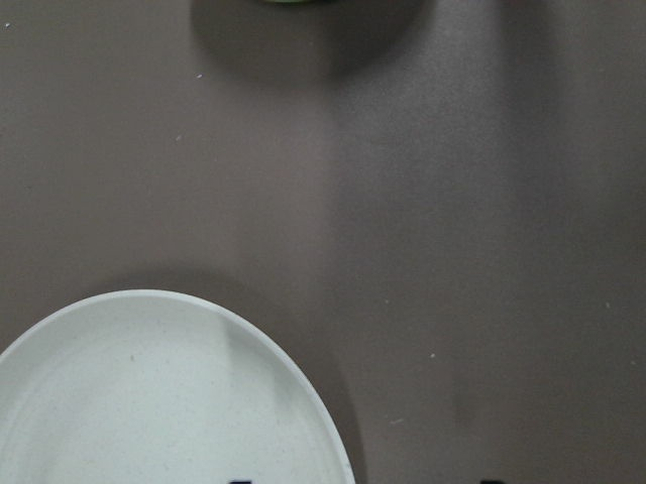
the spot at [242, 68] camera distance - 25.4 centimetres.
distance from the spot at [242, 68] to the spot at [210, 222] - 8.7 centimetres.
the spot at [169, 312] depth value - 21.6 centimetres.
camera range to the spot at [42, 384] - 22.9 centimetres.
the spot at [210, 222] distance from lens - 24.1 centimetres.
direct distance the spot at [42, 384]–the spot at [384, 415] - 16.6 centimetres.
the spot at [169, 312] to the spot at [524, 269] straight line - 16.1 centimetres.
